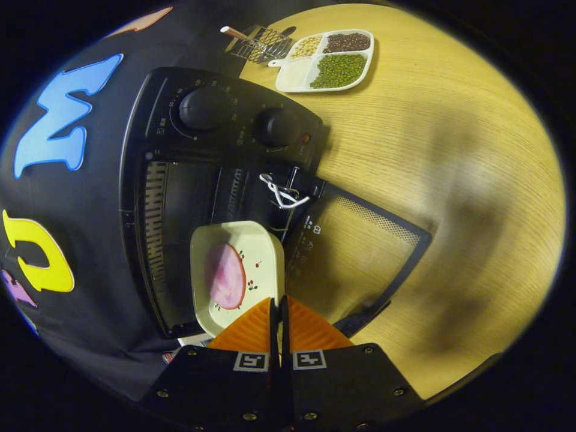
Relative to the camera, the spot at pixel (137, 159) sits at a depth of 0.091 meters.
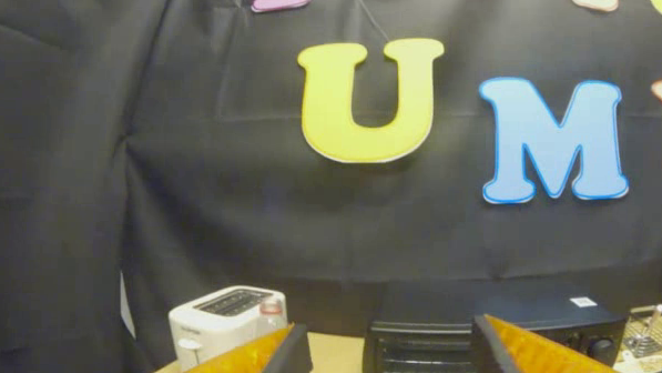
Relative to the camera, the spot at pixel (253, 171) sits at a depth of 0.834 meters.
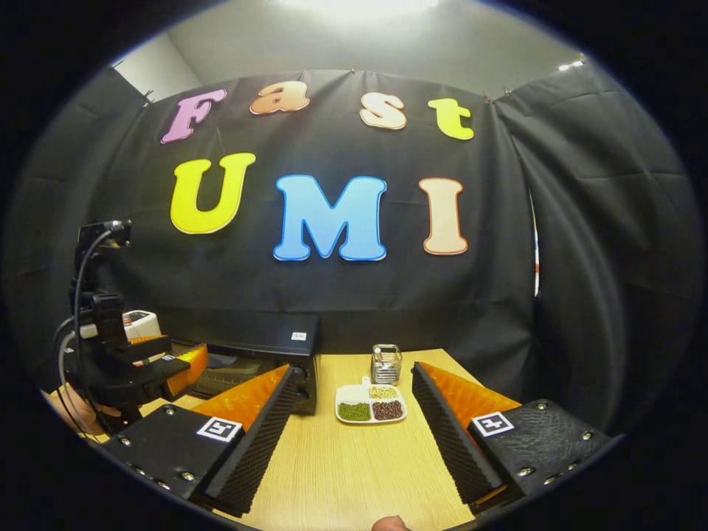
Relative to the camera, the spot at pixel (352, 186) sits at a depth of 0.689 meters.
